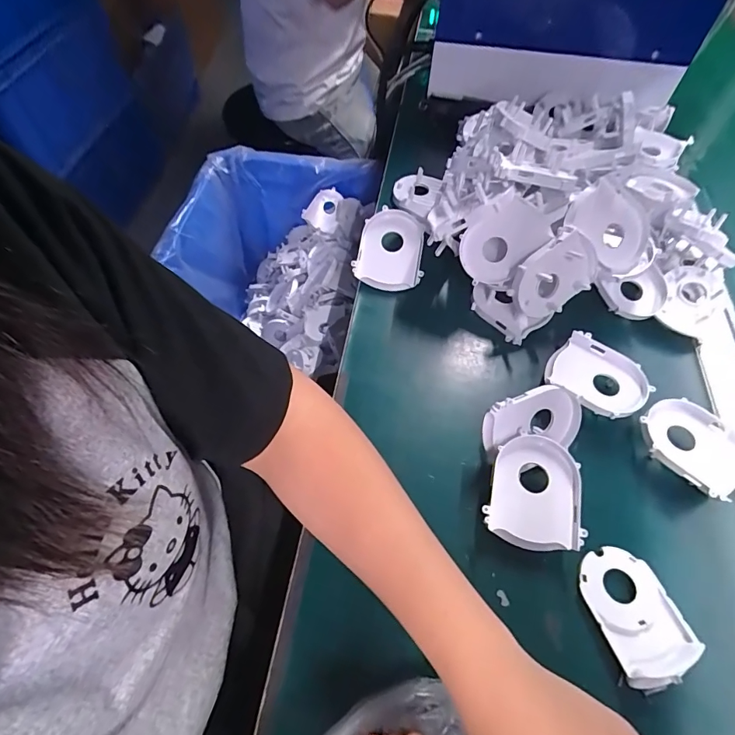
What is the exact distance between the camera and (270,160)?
0.79 metres

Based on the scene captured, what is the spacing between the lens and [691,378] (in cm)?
46.0

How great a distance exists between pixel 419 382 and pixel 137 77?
5.735ft

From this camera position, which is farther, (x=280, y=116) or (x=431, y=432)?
(x=280, y=116)

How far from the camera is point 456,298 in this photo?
18.98 inches

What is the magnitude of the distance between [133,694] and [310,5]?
103.2cm

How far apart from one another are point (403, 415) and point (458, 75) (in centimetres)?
50.7

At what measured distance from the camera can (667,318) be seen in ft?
1.42

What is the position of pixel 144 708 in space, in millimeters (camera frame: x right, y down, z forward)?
(-137, 209, 270)

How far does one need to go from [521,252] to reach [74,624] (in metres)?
0.41

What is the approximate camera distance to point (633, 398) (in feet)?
1.26

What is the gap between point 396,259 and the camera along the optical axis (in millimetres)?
469

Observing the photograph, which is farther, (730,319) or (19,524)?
(730,319)

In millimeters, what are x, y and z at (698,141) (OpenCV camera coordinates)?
(871, -594, 1160)

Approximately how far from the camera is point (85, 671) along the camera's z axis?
0.23 metres

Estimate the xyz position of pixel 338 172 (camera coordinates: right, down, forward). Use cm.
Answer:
(-5.3, -35.7, 80.5)

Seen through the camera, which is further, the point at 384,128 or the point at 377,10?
the point at 377,10

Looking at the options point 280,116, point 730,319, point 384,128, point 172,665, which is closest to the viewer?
point 172,665

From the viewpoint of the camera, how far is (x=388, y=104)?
0.71 m

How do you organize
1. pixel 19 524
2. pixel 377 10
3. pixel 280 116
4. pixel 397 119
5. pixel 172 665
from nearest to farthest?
pixel 19 524, pixel 172 665, pixel 397 119, pixel 280 116, pixel 377 10

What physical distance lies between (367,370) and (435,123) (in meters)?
0.41

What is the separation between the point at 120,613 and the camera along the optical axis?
0.754 feet

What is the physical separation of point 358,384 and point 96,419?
0.23 m
